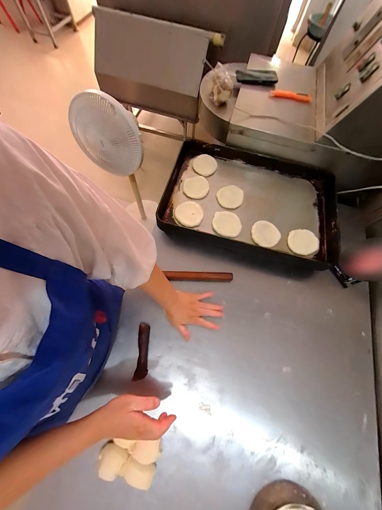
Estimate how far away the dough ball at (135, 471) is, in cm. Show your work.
Opposite edges: (120, 469), (153, 478)
Physical size ≈ 7.9 cm
Apparent size = √((153 - 120)² + (478 - 469)²) = 34 px
Focal length ≈ 190 px
Distance from the camera = focal length × physical size / apparent size = 190 × 7.9 / 34 = 44.1 cm
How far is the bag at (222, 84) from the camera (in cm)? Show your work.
Opposite edges: (220, 62), (217, 106)
Physical size ≈ 16.6 cm
Apparent size = √((220 - 217)² + (106 - 62)²) = 44 px
Distance from the camera = focal length × physical size / apparent size = 190 × 16.6 / 44 = 71.7 cm
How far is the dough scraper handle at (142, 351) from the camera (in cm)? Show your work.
Opposite edges: (145, 322), (137, 381)
Physical size ≈ 16.6 cm
Apparent size = √((145 - 137)² + (381 - 322)²) = 60 px
Distance from the camera = focal length × physical size / apparent size = 190 × 16.6 / 60 = 52.6 cm
